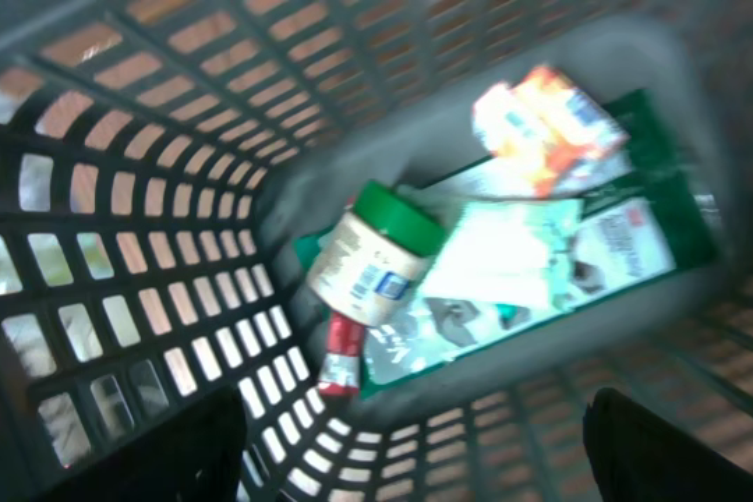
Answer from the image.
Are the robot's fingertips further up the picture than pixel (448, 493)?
Yes.
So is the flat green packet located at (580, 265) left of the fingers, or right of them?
Right.
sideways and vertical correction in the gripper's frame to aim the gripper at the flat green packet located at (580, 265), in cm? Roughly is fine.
Right by 13 cm; down by 9 cm.
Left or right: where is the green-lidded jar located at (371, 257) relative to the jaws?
Left.
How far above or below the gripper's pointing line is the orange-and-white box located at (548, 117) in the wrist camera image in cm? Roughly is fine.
Up by 2 cm.
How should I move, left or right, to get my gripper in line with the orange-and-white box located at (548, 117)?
Right.
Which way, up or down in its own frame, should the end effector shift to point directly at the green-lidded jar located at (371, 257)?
Down.
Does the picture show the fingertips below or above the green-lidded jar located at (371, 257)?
Below.
